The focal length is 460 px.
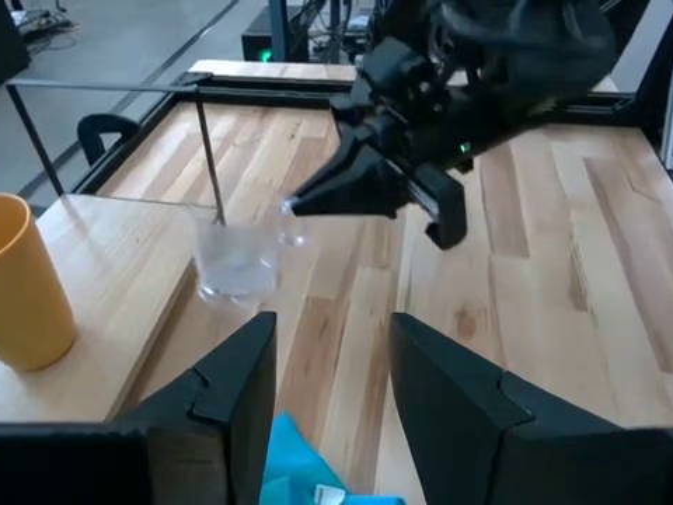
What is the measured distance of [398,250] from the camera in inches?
20.36

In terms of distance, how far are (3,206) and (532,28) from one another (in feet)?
1.20

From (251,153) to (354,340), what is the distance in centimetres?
35.9

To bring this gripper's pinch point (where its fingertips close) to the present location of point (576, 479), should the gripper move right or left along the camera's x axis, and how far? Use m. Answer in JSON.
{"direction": "right", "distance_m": 0.024}

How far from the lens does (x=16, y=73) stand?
3.08 metres

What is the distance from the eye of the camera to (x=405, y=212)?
567mm

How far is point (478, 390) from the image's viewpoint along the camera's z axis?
0.231ft

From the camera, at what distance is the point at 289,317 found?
17.52 inches

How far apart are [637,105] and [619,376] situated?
0.48 m

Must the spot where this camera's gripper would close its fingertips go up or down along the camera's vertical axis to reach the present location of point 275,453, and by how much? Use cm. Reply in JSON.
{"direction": "down", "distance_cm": 12.8}

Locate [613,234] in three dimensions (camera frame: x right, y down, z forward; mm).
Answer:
(313, -20, 541)

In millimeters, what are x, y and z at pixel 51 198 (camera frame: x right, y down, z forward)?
(-1376, -261, 2073)

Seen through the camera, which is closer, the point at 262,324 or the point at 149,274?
the point at 262,324

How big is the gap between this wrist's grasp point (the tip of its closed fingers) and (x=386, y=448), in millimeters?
280

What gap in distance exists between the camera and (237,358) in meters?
0.08

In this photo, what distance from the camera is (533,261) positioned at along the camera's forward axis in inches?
19.94

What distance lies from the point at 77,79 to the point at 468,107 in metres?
3.44

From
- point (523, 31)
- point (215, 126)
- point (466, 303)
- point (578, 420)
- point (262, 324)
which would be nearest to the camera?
point (578, 420)

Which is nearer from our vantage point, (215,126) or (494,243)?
(494,243)

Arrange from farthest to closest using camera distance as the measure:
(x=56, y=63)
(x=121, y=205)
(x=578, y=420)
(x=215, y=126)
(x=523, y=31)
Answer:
(x=56, y=63) → (x=215, y=126) → (x=121, y=205) → (x=523, y=31) → (x=578, y=420)

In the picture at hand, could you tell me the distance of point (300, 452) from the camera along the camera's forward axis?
33.6 cm

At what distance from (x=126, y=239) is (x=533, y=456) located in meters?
0.47

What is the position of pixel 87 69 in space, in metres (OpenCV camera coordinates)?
(-1.785, -1.313, 3.105)

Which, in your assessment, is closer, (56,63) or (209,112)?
(209,112)

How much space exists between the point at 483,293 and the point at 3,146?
9.534ft

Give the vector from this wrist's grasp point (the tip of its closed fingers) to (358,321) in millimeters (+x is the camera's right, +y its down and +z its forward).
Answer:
(19, 47, 333)

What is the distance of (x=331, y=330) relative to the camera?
17.12 inches
